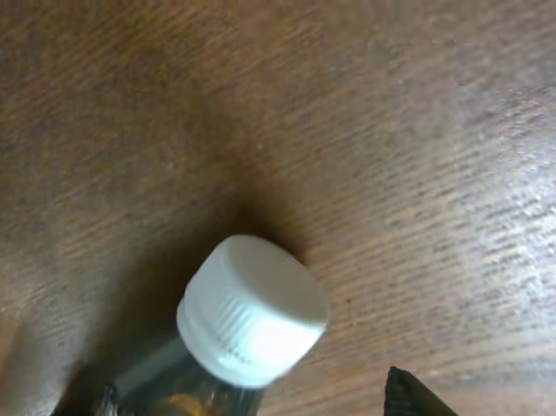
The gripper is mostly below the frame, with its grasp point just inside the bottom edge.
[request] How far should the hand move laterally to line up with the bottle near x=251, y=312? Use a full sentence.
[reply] To line the gripper up with the bottle near x=251, y=312, it needs to move 4 millimetres right.
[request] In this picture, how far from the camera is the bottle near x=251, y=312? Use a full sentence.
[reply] Relative to the camera, the bottle near x=251, y=312 sits at a depth of 91 millimetres.
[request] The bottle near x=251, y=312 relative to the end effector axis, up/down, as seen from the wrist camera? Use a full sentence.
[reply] In the end effector's frame, the bottle near x=251, y=312's up/down displacement from the approach line is 20 millimetres up.
